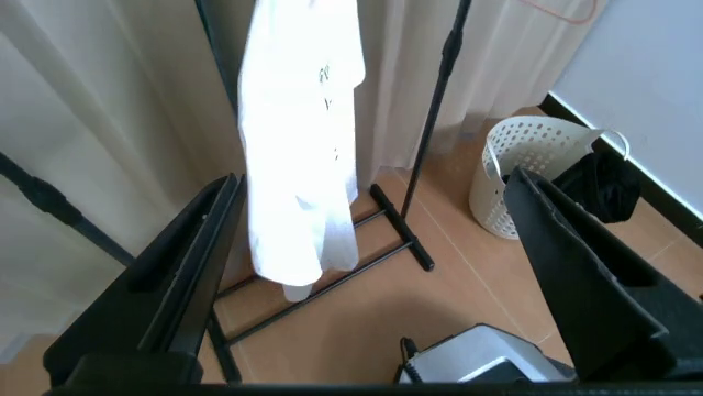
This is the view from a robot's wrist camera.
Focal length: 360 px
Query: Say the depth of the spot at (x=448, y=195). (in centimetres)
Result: 150 cm
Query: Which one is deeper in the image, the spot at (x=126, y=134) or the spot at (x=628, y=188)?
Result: the spot at (x=628, y=188)
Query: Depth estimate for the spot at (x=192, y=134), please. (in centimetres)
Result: 83 cm
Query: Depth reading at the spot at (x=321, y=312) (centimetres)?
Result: 124 cm
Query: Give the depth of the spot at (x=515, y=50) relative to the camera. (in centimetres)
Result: 125 cm
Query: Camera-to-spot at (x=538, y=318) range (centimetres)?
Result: 124 cm
